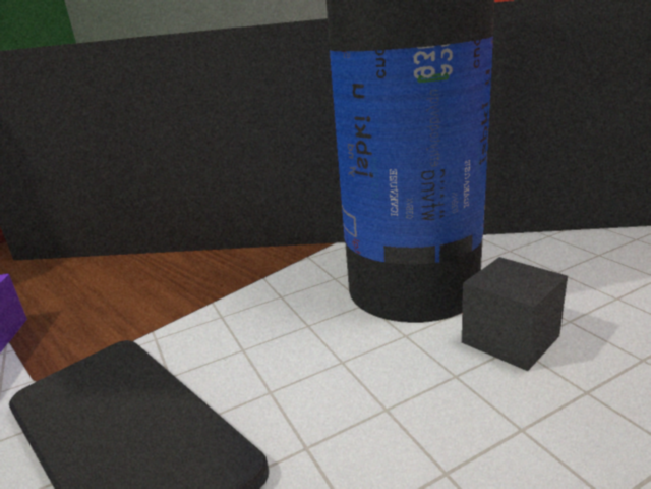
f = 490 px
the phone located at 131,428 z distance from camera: 22.7cm.
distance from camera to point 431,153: 25.3cm.
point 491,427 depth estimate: 21.9cm.
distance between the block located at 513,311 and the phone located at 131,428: 19.0cm.
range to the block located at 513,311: 24.3cm.
